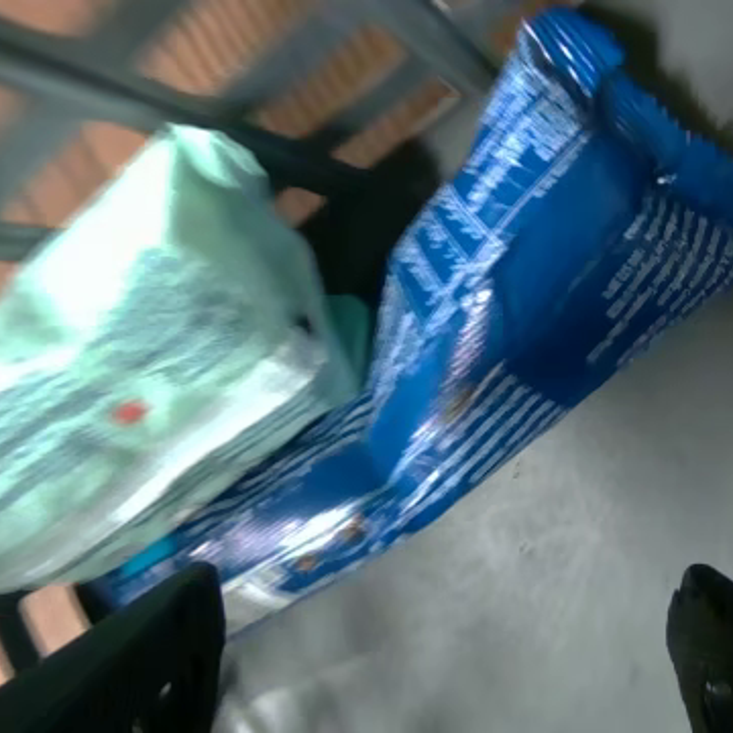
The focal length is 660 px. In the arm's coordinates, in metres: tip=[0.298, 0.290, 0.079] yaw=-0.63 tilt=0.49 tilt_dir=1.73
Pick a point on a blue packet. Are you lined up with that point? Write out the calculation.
Blue packet: at (597, 222)
Spot straight below the gripper: (535, 484)
Error right in the image ≈ 0.016 m
Error up in the image ≈ 0.056 m
Image right, in the arm's axes = (cos(yaw), sin(yaw)) = (cos(-0.63), sin(-0.63)) = (0.808, -0.589)
Image up, in the arm's axes = (-sin(yaw), cos(yaw)) = (0.589, 0.808)
Move = error right × image right + error up × image up = 0.016 × (0.808, -0.589) + 0.056 × (0.589, 0.808) = (0.046, 0.036) m
New position = tip + move = (0.298, 0.290) + (0.046, 0.036) = (0.344, 0.326) m
Distance to move = √(0.046² + 0.036²) = 0.058 m
Lined up (within 0.02 m)? 0.058 ≥ 0.02, so no
